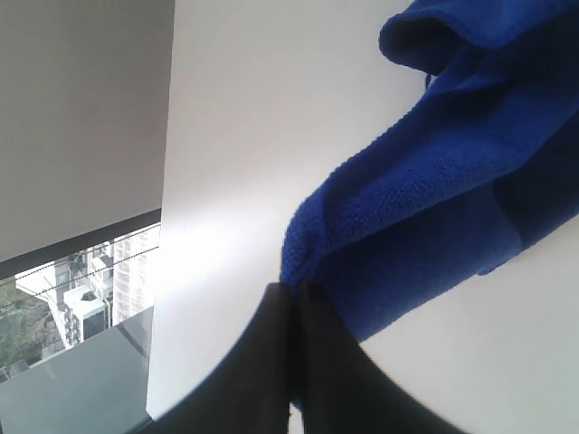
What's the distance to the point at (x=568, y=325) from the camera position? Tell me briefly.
The z-distance from the camera to the point at (x=568, y=325) is 278 millimetres.
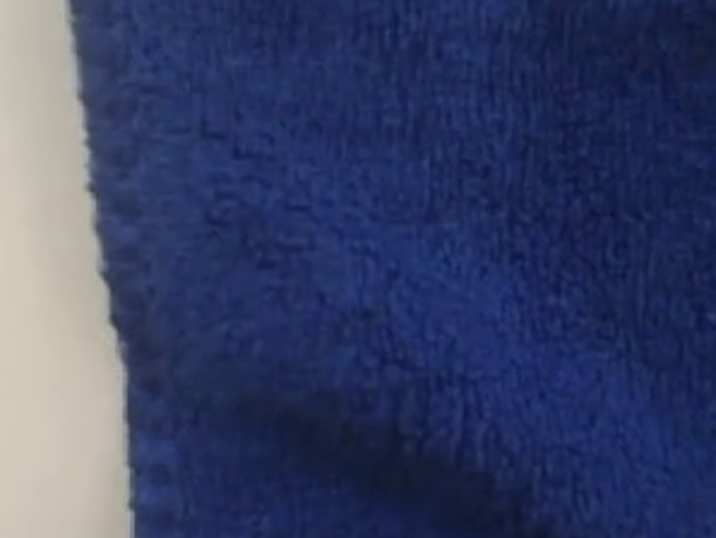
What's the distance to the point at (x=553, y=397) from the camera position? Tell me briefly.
The z-distance from the camera to the point at (x=553, y=397) is 113 millimetres.
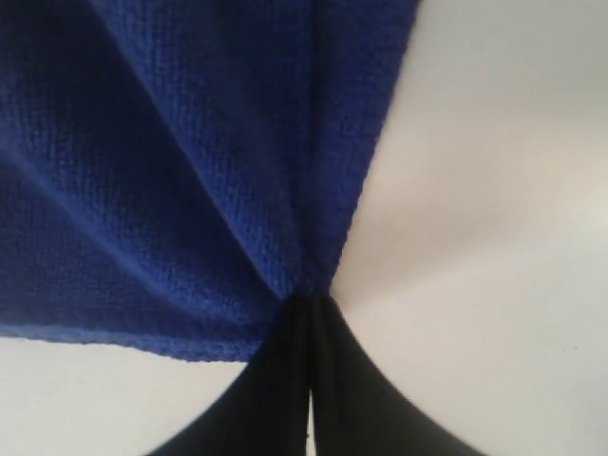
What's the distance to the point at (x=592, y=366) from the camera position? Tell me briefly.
The z-distance from the camera to the point at (x=592, y=366) is 142 millimetres.
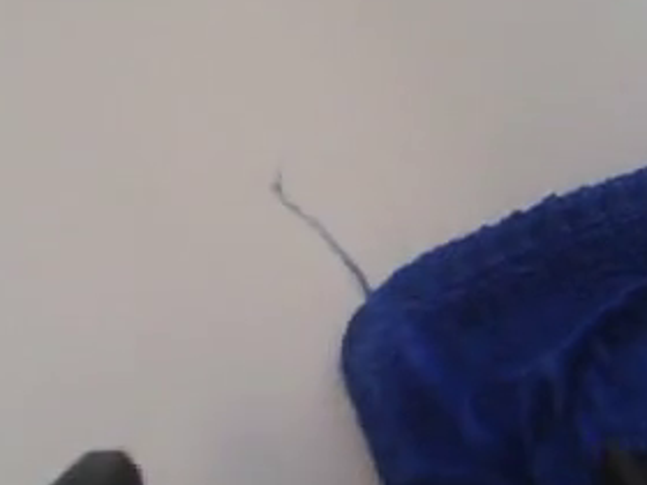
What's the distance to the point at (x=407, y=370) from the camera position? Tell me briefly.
The z-distance from the camera to the point at (x=407, y=370) is 149 millimetres.
